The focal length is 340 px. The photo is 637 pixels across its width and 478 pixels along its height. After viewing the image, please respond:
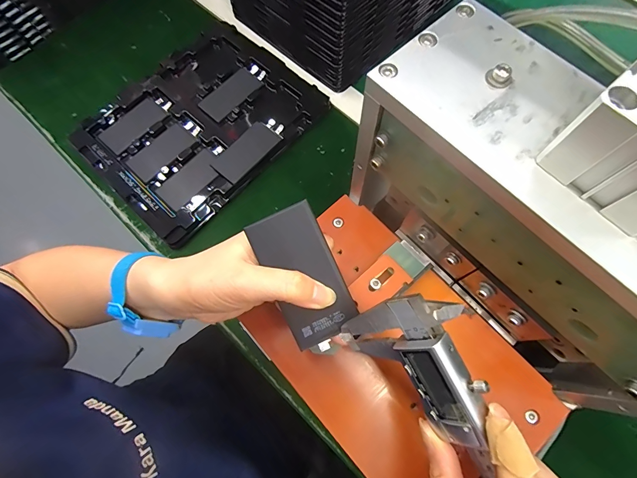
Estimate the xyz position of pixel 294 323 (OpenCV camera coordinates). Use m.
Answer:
(-0.015, 0.053, 0.218)

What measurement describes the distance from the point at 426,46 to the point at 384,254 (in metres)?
0.148

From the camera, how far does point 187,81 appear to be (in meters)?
0.475

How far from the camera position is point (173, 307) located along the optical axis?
23.3cm

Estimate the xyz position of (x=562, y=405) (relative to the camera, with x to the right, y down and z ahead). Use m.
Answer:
(0.170, 0.116, 0.240)

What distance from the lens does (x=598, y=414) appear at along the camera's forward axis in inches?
13.24

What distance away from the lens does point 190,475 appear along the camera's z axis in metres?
0.226

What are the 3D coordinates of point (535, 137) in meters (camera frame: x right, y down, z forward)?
(0.100, -0.047, 0.160)

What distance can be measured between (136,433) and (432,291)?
0.223 m

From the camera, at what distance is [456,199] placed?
0.641 ft

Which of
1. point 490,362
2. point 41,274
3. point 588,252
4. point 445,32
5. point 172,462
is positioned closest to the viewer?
point 588,252

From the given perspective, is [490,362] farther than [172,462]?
Yes

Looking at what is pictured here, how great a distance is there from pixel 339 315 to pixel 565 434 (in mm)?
280

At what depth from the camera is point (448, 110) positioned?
0.166m

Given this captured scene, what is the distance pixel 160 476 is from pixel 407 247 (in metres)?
0.228

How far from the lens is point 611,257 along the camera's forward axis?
0.148m

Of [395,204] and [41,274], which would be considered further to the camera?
[41,274]

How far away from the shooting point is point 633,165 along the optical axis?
12.6 cm

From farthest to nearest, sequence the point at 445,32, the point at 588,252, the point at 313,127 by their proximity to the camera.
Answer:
the point at 313,127 > the point at 445,32 > the point at 588,252

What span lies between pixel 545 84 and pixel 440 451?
0.642ft

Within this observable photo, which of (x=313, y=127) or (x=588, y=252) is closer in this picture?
(x=588, y=252)

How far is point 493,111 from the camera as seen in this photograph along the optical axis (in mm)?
166

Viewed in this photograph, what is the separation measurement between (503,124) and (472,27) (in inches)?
2.40
